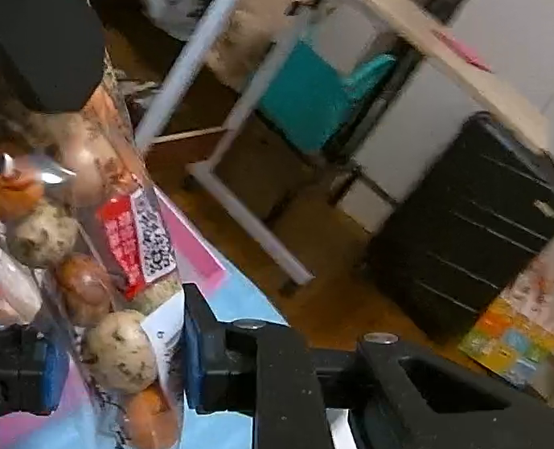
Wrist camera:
(1) Report the depth value at point (132, 64). Tell me briefly.
Solution: Somewhere near 168.2 centimeters.
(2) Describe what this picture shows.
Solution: A clear plastic bag of round brown and speckled items is seen close up beside black gripper parts, with a wheeled metal frame, a teal object and a black ribbed case blurred in the background.
(3) The black suitcase located at (469, 219) and the bag located at (51, 227): which of them is farther from the lens? Answer in a sentence.
Solution: The black suitcase lies farther out.
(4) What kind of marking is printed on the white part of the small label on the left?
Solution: It has a black-and-white square code that looks like a QR code.
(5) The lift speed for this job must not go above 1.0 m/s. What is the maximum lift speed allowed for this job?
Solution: 1.0 m/s
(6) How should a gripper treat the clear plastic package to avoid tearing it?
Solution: Grip gently and lift slowly
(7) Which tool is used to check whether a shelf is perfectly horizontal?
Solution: A spirit level
